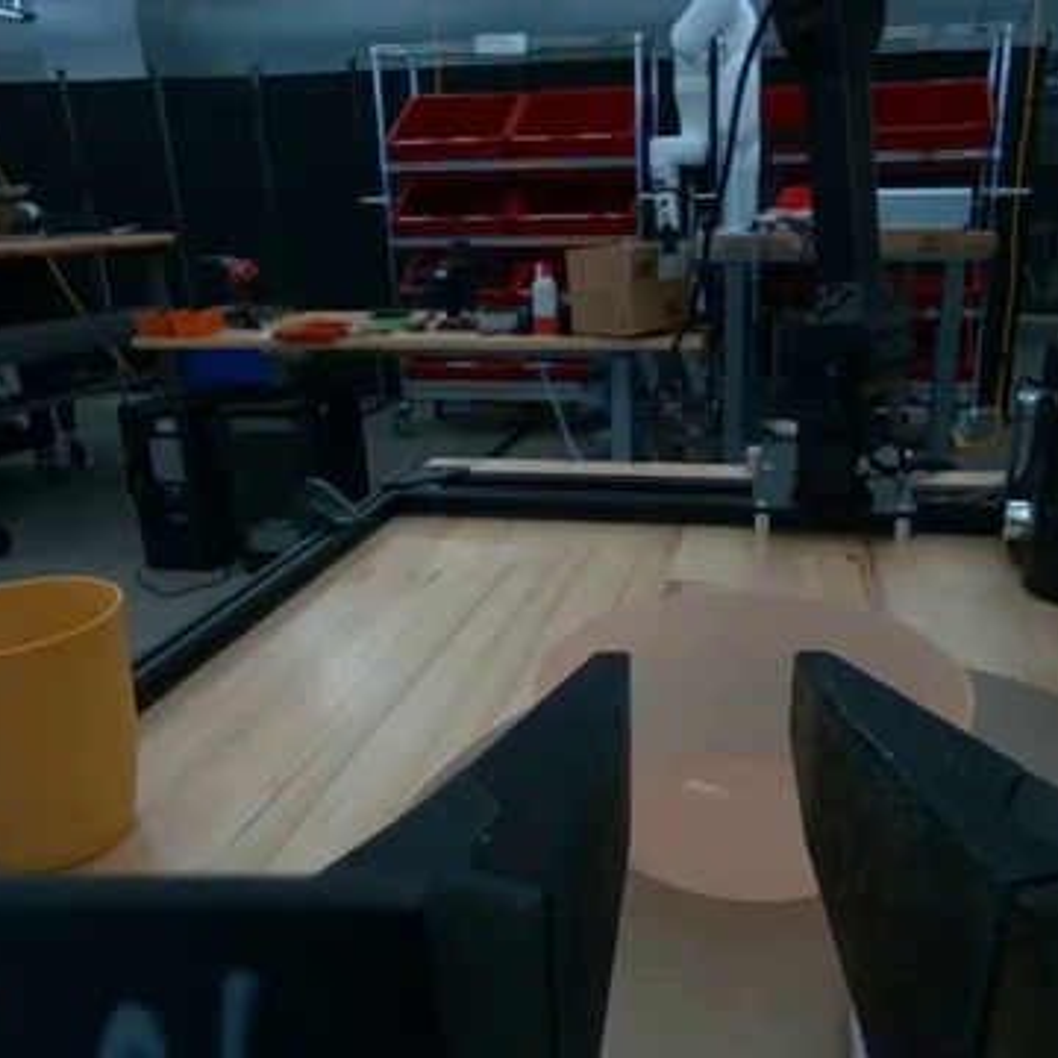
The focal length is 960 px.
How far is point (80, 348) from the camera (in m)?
3.610
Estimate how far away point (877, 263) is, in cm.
70.9
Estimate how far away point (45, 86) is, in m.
4.696
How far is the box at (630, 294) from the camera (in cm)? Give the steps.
Physical size ≈ 27.6 cm
Edges: (630, 242), (630, 336)
Size in pixels = 336 − 242 = 94 px
Depth = focal length × physical size ÷ size in pixels = 960 × 27.6 ÷ 94 = 281.9 cm
